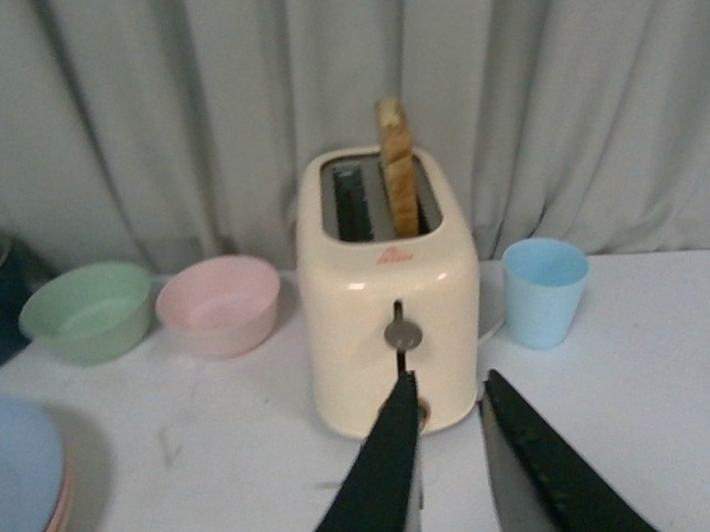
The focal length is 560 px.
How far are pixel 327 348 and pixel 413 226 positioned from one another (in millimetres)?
111

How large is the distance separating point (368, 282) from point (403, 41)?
8.85 inches

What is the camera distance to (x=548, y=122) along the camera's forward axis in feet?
1.648

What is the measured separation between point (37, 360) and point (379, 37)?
447 millimetres

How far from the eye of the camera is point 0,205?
1.904 ft

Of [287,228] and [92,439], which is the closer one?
[92,439]

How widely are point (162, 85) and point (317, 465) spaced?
13.64 inches

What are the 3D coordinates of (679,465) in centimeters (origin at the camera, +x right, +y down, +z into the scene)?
(24.9, 15.3, 41.3)

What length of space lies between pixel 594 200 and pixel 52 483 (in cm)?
53.9

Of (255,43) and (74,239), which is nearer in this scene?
(255,43)

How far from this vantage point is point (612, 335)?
0.527m

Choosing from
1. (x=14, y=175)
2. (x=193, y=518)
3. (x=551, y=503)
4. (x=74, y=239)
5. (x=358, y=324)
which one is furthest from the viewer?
(x=74, y=239)

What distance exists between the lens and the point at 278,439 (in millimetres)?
457

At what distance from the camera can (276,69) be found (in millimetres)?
489

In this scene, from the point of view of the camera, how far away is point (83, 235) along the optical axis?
0.603 m

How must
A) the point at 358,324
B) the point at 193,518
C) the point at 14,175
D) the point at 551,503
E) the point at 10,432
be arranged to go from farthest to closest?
the point at 14,175 → the point at 10,432 → the point at 193,518 → the point at 358,324 → the point at 551,503

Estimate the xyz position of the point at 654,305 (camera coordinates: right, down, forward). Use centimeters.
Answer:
(30.9, 4.0, 55.7)

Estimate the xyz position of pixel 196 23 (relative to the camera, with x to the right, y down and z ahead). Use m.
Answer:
(-0.128, -0.198, 0.452)

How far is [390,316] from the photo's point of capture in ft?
1.203

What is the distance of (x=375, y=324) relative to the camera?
0.370 meters

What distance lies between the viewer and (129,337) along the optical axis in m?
0.548

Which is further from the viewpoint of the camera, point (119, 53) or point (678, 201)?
point (678, 201)

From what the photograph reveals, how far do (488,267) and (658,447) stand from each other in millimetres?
260
